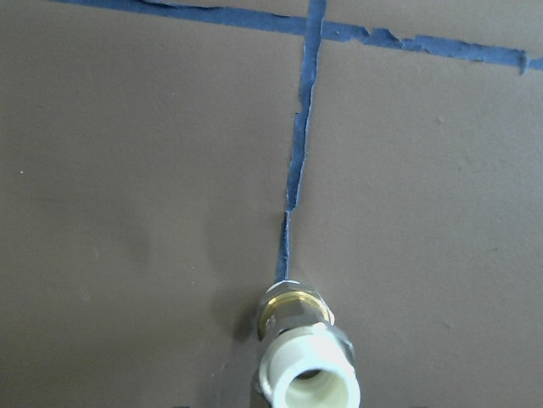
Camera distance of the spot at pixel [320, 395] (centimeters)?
16.1 cm
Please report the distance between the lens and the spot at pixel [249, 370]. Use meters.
0.243 m
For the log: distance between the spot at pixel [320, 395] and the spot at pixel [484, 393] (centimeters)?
15.6 cm
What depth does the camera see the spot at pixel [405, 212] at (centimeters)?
23.8 cm
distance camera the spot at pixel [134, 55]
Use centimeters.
22.0 cm
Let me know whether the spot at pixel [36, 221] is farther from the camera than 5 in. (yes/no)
Yes
